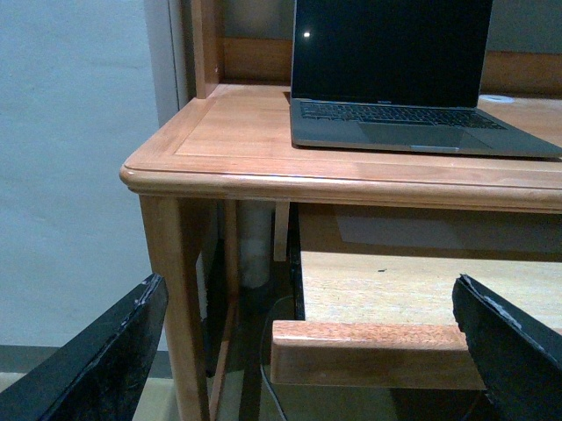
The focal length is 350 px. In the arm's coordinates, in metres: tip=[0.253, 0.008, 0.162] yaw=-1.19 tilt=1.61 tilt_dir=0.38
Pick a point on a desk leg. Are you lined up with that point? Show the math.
Desk leg: at (174, 230)
Spot straight below the gripper: (298, 419)
Offset right in the picture: about -0.113 m
Offset up in the picture: about 0.233 m
Picture right, in the arm's axes = (cos(yaw), sin(yaw)) = (cos(-1.19), sin(-1.19)) = (0.372, -0.928)
Picture up, in the arm's axes = (-sin(yaw), cos(yaw)) = (0.928, 0.372)
Move = offset right * picture right + offset up * picture up = -0.113 * (0.372, -0.928) + 0.233 * (0.928, 0.372) = (0.174, 0.192) m
Goal = tip + move = (0.253, 0.008) + (0.174, 0.192) = (0.427, 0.200) m
Distance to move = sqrt(0.174^2 + 0.192^2) = 0.259 m
Lined up (within 0.02 m)? 0.259 >= 0.02, so no
